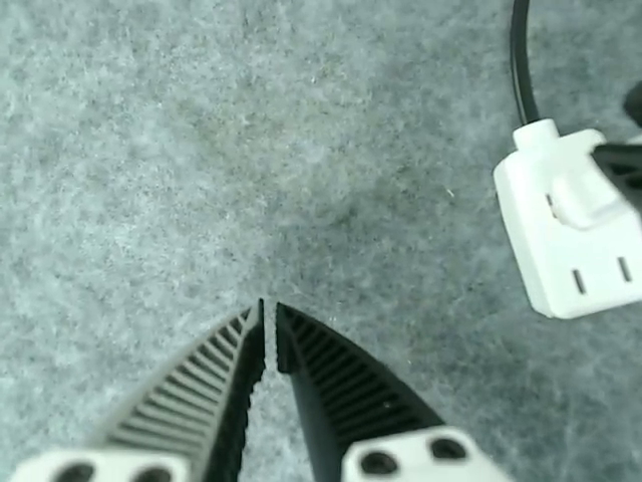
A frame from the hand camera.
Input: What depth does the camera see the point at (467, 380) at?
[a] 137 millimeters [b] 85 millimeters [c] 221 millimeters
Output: a
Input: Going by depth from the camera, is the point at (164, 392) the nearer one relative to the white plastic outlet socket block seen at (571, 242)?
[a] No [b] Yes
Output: b
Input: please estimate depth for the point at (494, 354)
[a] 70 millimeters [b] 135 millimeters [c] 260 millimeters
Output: b
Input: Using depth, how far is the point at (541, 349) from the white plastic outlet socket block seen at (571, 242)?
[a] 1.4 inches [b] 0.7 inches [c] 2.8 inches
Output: a
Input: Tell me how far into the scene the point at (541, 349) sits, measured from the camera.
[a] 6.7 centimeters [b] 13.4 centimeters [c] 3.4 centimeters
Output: b
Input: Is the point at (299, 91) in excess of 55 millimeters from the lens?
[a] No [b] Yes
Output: b
